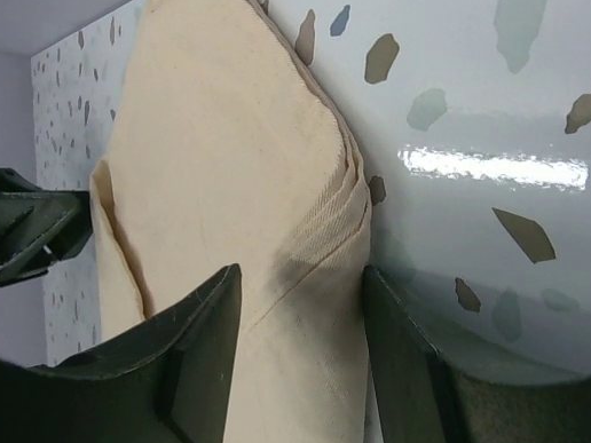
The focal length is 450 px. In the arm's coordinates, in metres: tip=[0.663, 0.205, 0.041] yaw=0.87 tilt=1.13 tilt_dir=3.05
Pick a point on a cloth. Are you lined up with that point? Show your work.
Cloth: pixel (231, 164)
Going straight down, the gripper lands at: (314, 274)
Offset right in the image: about -0.061 m
Offset up in the image: about 0.041 m
Image right, in the arm's axes = (cos(yaw), sin(yaw)) = (cos(0.87), sin(0.87)) = (0.645, 0.764)
Image up, in the arm's axes = (-sin(yaw), cos(yaw)) = (-0.764, 0.645)
Move = offset right * image right + offset up * image up = -0.061 * (0.645, 0.764) + 0.041 * (-0.764, 0.645) = (-0.071, -0.020) m
Goal = tip + move = (0.663, 0.205) + (-0.071, -0.020) = (0.592, 0.185) m
Length of the move = sqrt((-0.071)^2 + (-0.020)^2) = 0.074 m
Lined up (within 0.02 m)? 0.074 >= 0.02, so no
